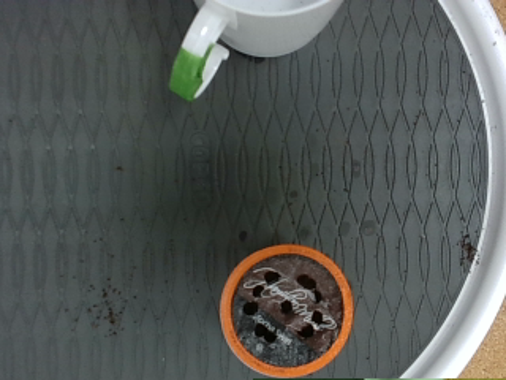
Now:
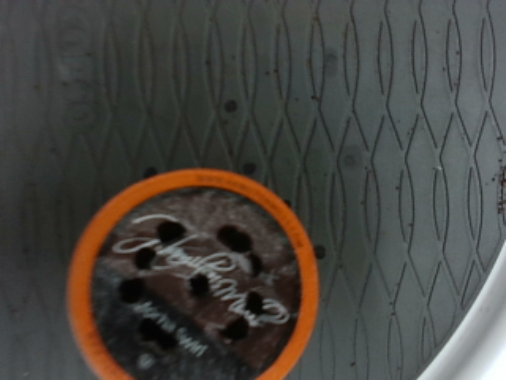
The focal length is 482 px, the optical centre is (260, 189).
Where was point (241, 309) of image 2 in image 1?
[309, 320]
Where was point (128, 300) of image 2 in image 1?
[249, 313]
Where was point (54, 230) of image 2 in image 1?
[184, 269]
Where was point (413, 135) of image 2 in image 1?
[407, 215]
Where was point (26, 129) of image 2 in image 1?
[169, 206]
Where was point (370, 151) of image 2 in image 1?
[380, 224]
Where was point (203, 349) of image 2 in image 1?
[289, 341]
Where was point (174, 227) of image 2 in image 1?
[274, 274]
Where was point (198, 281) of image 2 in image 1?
[286, 304]
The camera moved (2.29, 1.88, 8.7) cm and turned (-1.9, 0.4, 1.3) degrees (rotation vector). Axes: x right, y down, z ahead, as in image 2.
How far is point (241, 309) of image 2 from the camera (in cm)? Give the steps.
Match in image 1: (309, 320)
Lens distortion: small
With the camera's turn undone = (309, 320) rotated by (1.9, -0.4, -1.3) degrees = (308, 302)
Shift in x = 308 - 241 = 67 px
Pixels from centre = 308 - 260 = 48 px
Depth = (focal length * move right - pixels from centre * move ahead) / shift = (482 * 2.29 - 48 * 8.7) / 67 = (1103.78 - 417.6) / 67 = 686.18 / 67 = 10.2 cm
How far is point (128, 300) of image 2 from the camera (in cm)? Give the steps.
Match in image 1: (249, 313)
Lens distortion: small
With the camera's turn undone = (249, 313) rotated by (1.9, -0.4, -1.3) degrees = (248, 296)
Shift in x = 248 - 128 = 120 px
Pixels from centre = 248 - 260 = -12 px
Depth = (focal length * move right - pixels from centre * move ahead) / shift = (482 * 2.29 - (-12) * 8.7) / 120 = (1103.78 - (-104.4)) / 120 = 1208.18 / 120 = 10.1 cm
